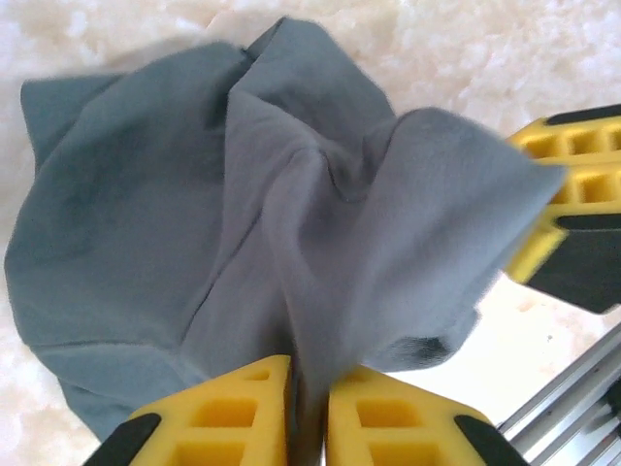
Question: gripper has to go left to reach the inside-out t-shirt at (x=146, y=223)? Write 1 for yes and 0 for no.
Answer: 1

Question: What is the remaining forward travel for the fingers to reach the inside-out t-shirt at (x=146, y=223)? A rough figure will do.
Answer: 6 inches.

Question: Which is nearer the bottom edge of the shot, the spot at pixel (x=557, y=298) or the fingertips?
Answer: The fingertips are closer to the bottom edge than the spot at pixel (x=557, y=298).

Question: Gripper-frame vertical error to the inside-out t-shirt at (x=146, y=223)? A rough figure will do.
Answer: Down by 1 inch.

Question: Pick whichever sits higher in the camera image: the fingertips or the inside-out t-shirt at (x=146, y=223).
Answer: In the camera image, the inside-out t-shirt at (x=146, y=223) appears higher than the fingertips.

